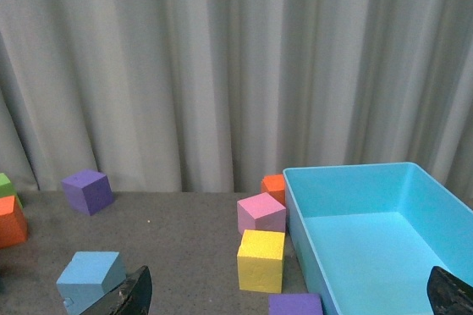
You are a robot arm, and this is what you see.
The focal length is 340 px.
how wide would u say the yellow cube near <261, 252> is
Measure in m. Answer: I'd estimate 0.060 meters.
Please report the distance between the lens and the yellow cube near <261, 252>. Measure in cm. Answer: The yellow cube near <261, 252> sits about 43.9 centimeters away.
